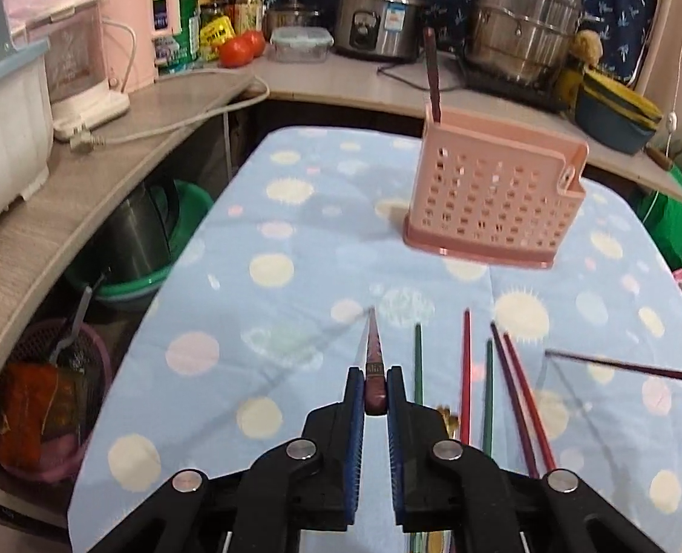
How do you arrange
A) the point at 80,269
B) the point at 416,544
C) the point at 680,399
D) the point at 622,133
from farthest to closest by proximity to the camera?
the point at 622,133, the point at 80,269, the point at 680,399, the point at 416,544

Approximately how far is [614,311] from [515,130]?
0.241 m

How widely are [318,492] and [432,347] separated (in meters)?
0.265

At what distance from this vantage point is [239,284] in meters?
0.356

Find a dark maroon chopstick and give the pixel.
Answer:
(374, 365)

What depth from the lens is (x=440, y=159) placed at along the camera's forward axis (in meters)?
0.328

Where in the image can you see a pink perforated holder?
(495,190)

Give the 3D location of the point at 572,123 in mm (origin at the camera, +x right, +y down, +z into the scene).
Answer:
(578, -395, 751)

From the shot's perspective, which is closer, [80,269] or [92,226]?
[92,226]

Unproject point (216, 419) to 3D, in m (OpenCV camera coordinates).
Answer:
(-0.097, 0.108, 0.259)

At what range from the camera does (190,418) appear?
0.257 meters

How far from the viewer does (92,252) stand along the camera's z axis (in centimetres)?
55.1

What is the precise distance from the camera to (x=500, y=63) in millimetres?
724

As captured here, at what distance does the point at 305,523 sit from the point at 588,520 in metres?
0.054

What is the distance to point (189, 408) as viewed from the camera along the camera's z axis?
0.263 meters

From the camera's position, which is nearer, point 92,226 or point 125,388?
point 125,388

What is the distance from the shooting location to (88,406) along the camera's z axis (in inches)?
16.97

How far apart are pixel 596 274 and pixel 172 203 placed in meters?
0.743

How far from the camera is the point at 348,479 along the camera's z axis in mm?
69

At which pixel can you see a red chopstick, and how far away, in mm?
(465, 371), 297 mm
